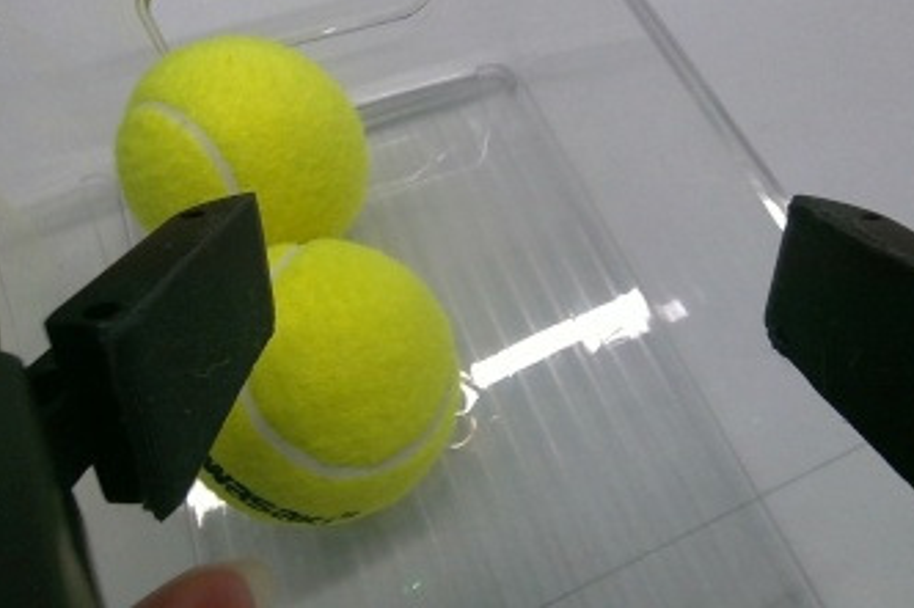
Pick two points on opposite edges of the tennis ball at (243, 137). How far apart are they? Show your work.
Physical size ≈ 6.1 cm
Edges: (121, 122), (367, 154)
Size in pixels = √((367 - 121)² + (154 - 122)²) = 248 px
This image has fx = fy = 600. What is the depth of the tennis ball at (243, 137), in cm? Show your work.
Depth = focal length × physical size / size in pixels = 600 × 6.1 / 248 = 14.8 cm
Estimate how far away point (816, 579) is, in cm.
16.8
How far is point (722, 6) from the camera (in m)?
0.27
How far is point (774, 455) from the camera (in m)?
0.18
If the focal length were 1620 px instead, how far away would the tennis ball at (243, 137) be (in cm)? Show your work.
Depth = focal length × physical size / size in pixels = 1620 × 6.1 / 248 = 39.8 cm
